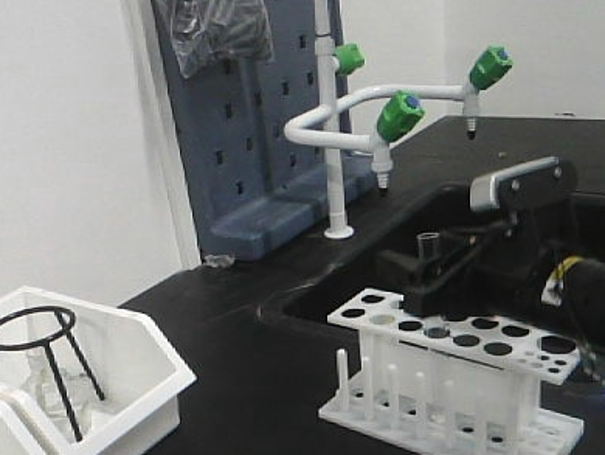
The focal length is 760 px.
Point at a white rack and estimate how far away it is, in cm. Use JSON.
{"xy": [442, 389], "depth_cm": 65.7}
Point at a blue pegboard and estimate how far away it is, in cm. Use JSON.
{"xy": [256, 184], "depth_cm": 116.5}
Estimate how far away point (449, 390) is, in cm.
65.4
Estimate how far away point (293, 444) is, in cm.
71.1
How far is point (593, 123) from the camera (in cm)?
151.5
